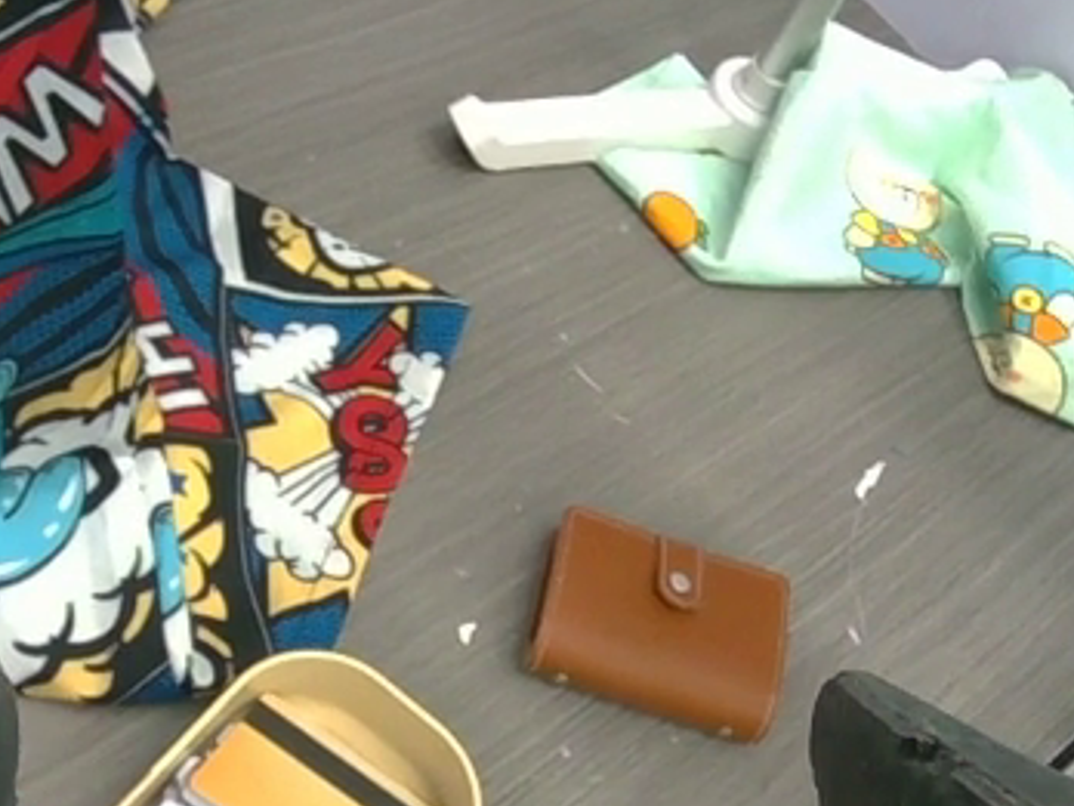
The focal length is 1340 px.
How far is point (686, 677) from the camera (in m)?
0.541
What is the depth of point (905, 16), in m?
0.866
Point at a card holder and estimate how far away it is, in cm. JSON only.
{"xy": [665, 612], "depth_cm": 55.1}
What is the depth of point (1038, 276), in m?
0.699
